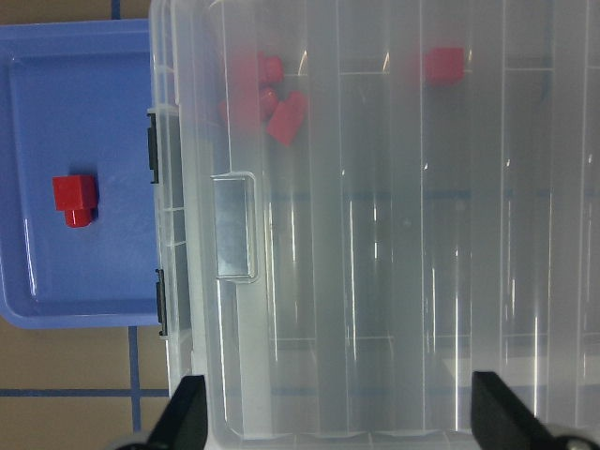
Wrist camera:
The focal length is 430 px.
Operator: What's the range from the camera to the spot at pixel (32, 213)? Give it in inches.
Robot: 19.6 in
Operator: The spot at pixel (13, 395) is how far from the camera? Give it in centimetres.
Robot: 52.5 cm
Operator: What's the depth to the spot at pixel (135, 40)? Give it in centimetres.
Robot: 46.2 cm
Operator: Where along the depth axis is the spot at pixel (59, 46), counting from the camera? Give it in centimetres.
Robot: 46.7 cm
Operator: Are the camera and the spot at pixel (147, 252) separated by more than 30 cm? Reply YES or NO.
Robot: YES
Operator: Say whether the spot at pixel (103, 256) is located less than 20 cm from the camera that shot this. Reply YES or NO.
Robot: NO
